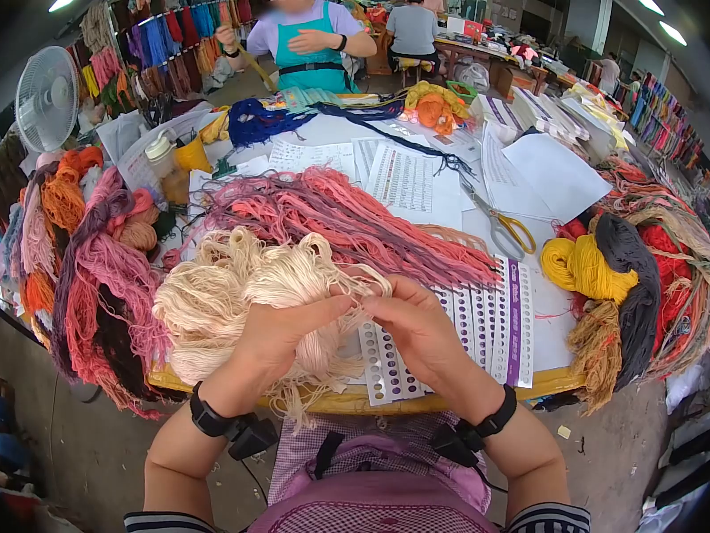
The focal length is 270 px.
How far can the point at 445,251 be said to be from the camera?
45.0 centimetres

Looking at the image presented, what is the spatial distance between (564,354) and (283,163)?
0.72 meters

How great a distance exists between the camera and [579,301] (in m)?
0.41

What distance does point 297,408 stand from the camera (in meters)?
0.33

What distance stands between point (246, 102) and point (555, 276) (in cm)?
97.4

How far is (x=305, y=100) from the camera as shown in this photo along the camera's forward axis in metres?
0.79

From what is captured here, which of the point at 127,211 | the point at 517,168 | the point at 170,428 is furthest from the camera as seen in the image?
the point at 517,168

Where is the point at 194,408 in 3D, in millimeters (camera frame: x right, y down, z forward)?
(-166, 149, 221)

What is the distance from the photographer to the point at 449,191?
56.1 cm

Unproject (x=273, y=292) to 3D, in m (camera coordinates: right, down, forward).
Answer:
(-0.070, 0.022, 0.229)

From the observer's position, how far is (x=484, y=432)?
0.23m

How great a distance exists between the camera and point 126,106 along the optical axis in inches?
64.53

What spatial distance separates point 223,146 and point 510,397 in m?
0.90

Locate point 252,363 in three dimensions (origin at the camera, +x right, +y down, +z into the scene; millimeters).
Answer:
(-90, 85, 217)

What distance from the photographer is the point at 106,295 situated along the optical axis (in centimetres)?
34.9

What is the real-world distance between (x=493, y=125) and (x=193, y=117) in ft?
2.70

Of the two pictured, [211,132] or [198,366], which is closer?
[198,366]

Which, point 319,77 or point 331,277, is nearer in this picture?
point 331,277

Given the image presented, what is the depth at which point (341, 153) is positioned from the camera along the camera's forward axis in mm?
633

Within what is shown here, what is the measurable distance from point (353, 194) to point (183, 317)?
0.38 metres

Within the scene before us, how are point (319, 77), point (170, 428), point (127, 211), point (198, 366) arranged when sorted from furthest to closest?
point (319, 77) > point (127, 211) > point (198, 366) > point (170, 428)

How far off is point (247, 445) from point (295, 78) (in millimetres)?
1221
